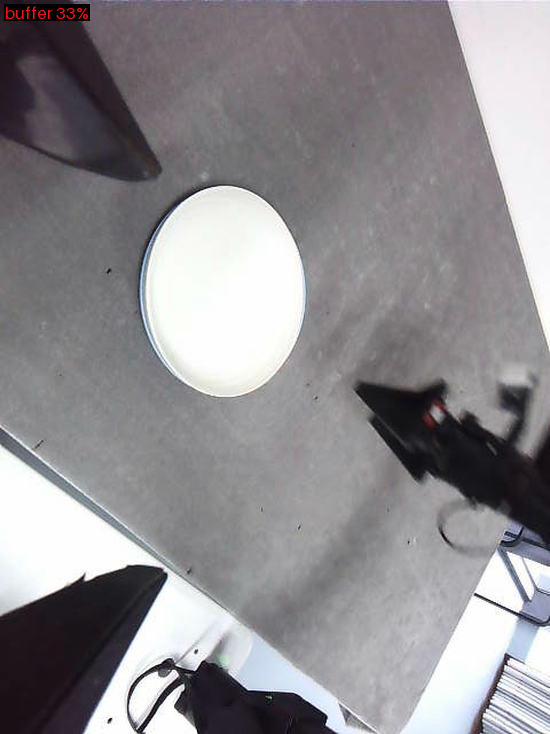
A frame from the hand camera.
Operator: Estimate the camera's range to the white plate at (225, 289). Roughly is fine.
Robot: 53 cm
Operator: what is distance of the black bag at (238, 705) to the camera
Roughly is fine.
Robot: 50 cm
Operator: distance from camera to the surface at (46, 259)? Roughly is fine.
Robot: 42 cm
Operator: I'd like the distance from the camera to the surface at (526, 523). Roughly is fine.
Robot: 47 cm
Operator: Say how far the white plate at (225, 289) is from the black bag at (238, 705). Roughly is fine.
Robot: 41 cm
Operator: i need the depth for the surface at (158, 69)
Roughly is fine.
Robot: 46 cm
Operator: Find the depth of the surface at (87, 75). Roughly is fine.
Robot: 9 cm
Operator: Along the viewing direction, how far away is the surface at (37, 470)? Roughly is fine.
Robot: 44 cm
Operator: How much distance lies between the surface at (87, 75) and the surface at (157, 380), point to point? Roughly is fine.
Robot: 43 cm
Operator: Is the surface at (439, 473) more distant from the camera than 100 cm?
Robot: No
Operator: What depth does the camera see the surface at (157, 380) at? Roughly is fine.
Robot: 50 cm
